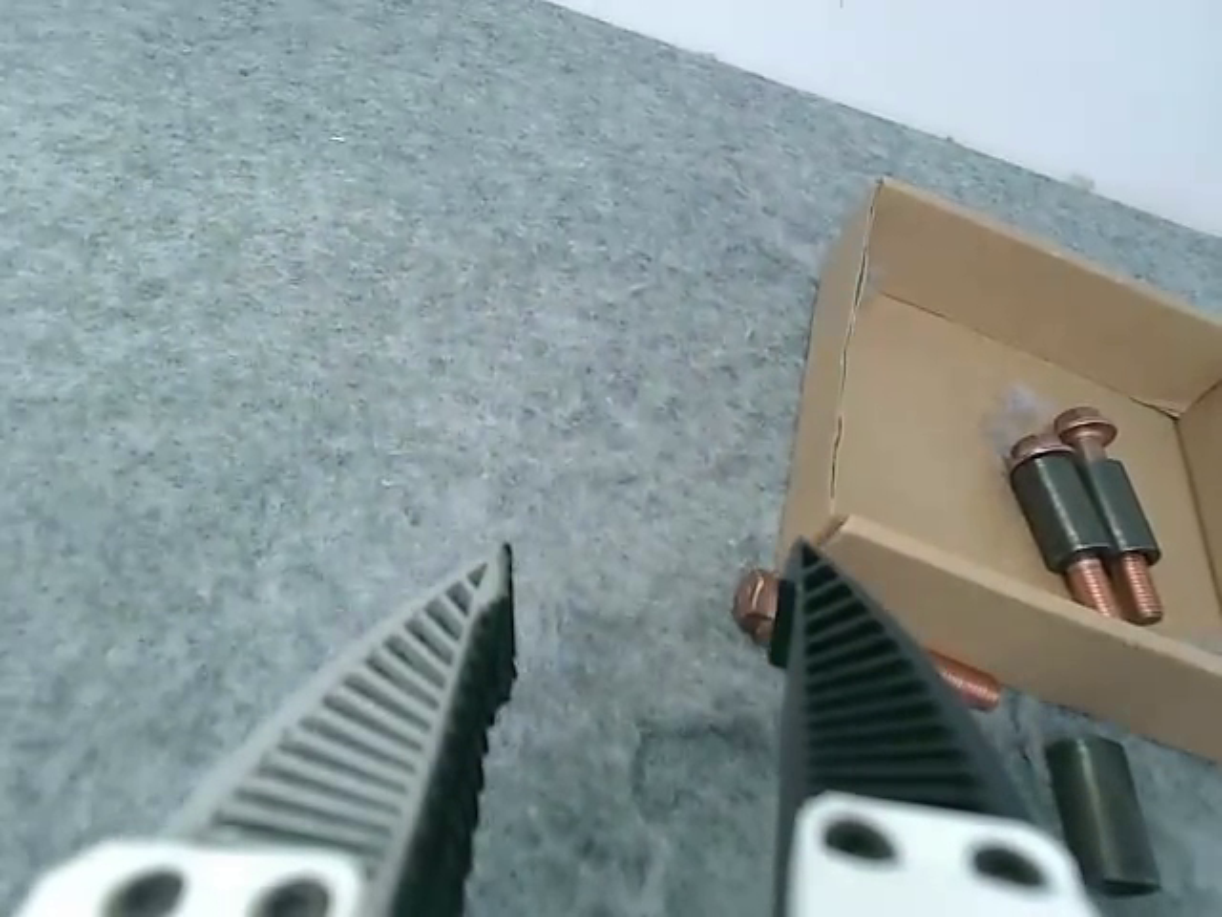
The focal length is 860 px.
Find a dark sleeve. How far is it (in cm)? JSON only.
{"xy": [1098, 812], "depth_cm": 20.9}
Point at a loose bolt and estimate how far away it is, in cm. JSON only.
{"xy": [758, 602], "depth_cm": 21.5}
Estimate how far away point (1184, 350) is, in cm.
31.2
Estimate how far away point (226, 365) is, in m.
0.233
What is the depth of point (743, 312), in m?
0.304
